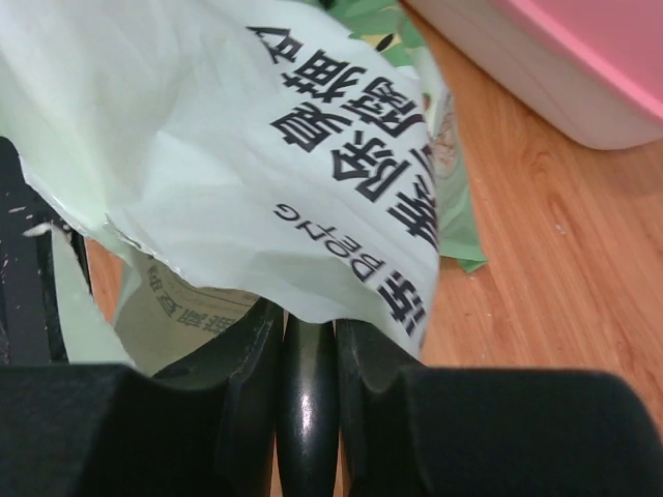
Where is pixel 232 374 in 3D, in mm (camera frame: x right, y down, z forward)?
(-17, 23, 72)

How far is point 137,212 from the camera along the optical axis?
0.11 m

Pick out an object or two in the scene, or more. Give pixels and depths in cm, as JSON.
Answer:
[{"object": "glossy black handle", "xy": [307, 404], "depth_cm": 10.0}, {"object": "bag", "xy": [259, 135], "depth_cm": 13.1}]

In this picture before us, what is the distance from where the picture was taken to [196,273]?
100 mm

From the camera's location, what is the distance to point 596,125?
1.077 feet

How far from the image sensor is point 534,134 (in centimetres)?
36.2

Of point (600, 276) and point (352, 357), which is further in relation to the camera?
point (600, 276)

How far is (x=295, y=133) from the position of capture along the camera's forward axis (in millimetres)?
135

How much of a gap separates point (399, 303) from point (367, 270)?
0.041 ft

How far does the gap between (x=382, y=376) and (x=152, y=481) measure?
0.04 metres

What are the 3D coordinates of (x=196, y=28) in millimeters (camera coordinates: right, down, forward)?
(-47, -78, 143)

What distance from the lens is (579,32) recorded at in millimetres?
282

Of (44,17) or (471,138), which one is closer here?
(44,17)

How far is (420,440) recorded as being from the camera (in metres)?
0.04

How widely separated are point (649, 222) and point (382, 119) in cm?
34.4

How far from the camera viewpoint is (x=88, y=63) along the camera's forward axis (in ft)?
0.38

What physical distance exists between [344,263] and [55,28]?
106 millimetres

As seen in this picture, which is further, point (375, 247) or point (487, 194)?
point (487, 194)
